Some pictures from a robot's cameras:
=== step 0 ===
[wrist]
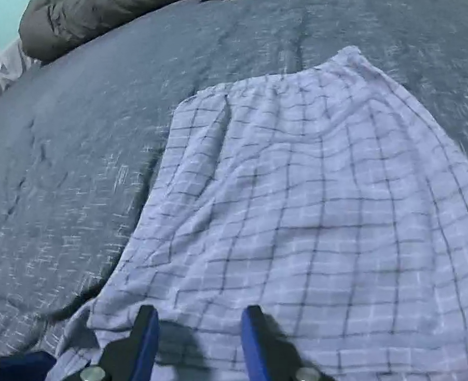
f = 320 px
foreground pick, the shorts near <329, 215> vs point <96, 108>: the shorts near <329, 215>
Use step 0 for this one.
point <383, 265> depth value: 12.7 centimetres
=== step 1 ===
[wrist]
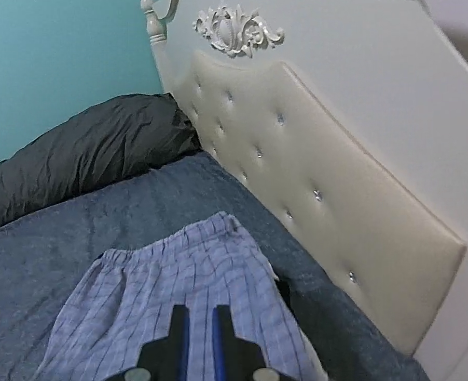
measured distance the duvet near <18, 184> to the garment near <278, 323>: 98.7 centimetres
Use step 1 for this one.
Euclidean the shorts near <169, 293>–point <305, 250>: 37.5 centimetres
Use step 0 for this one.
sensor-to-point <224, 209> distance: 17.5 centimetres
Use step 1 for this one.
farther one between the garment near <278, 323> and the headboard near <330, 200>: the headboard
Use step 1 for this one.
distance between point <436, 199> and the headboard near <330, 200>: 17.3 centimetres
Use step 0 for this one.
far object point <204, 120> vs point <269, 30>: point <269, 30>
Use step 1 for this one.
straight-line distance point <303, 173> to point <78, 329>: 37.2 centimetres
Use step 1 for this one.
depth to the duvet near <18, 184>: 86.1 centimetres
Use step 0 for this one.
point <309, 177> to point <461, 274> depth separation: 5.9 centimetres
